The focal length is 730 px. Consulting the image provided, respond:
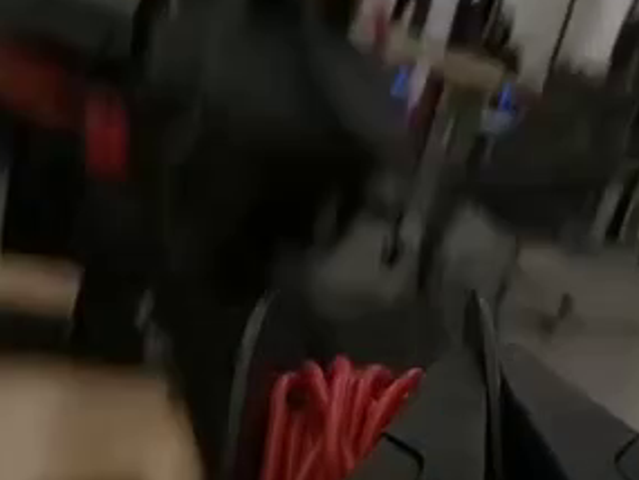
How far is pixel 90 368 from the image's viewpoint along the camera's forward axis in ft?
2.109

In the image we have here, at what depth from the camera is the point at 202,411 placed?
0.232 meters

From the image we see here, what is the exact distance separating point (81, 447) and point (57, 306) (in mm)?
193

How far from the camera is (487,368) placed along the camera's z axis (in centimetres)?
8.9

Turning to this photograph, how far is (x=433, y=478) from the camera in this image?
6.3 centimetres

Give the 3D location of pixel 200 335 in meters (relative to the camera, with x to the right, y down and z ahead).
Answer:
(-0.037, 0.031, 0.239)

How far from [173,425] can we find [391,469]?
557 mm

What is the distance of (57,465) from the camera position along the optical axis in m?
0.523

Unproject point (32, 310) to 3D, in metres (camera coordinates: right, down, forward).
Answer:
(-0.252, 0.063, 0.685)

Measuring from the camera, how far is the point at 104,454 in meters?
0.545

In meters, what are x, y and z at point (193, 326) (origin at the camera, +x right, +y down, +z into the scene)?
(-0.040, 0.028, 0.242)

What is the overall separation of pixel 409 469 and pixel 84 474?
0.506 meters

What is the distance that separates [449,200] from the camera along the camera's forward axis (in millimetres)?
3088

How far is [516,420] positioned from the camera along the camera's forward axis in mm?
78

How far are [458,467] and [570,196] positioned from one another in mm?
3572

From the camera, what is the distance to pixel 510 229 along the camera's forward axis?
3.277 meters
